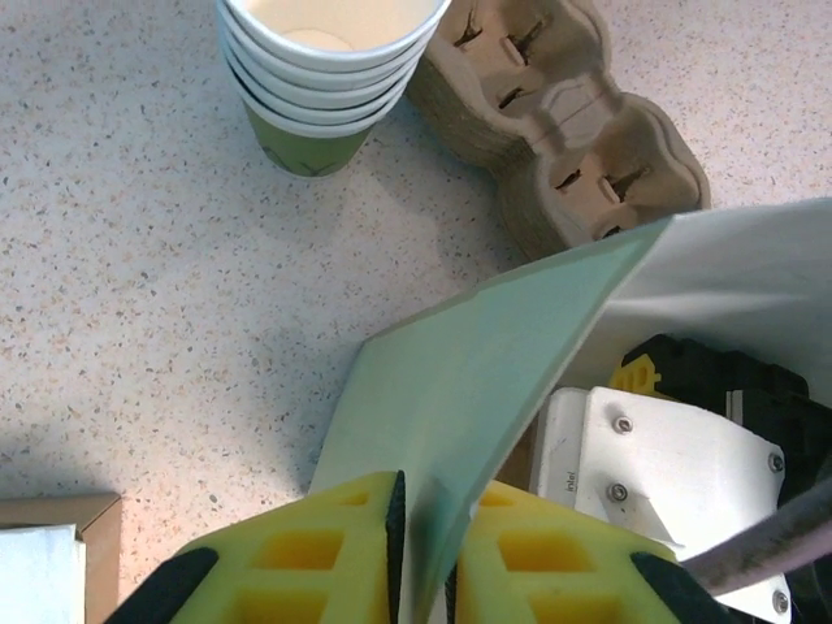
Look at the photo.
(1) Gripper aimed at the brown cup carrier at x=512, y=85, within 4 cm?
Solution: nope
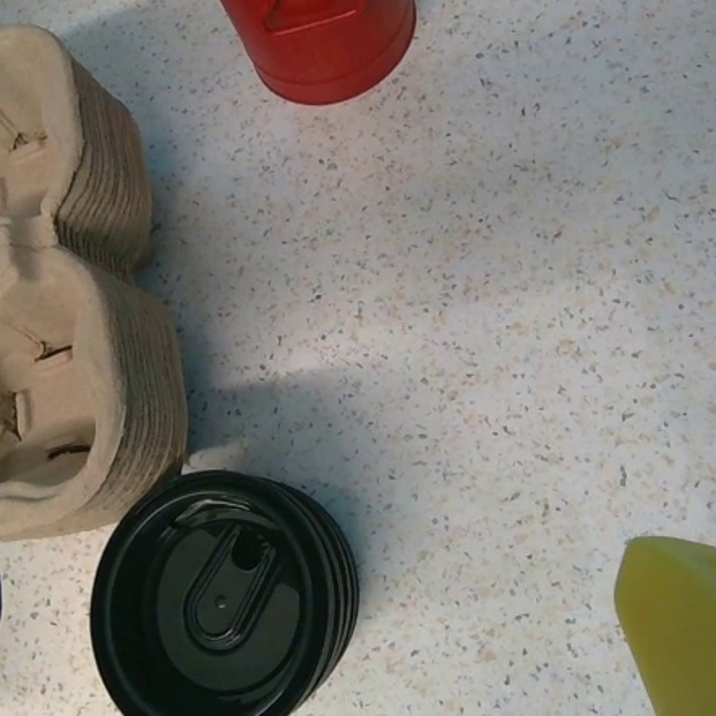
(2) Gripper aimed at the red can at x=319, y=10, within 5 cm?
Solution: nope
